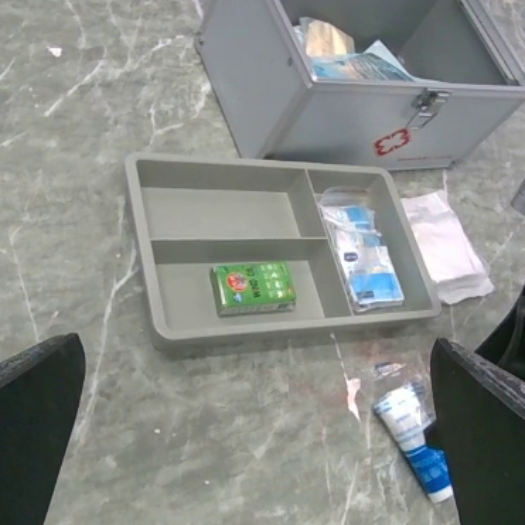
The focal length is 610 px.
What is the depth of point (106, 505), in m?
0.351
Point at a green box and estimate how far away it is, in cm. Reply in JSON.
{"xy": [254, 286], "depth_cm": 43.8}
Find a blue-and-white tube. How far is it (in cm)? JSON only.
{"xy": [399, 411], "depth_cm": 43.7}
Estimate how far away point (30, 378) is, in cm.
11.8
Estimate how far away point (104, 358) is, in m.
0.390
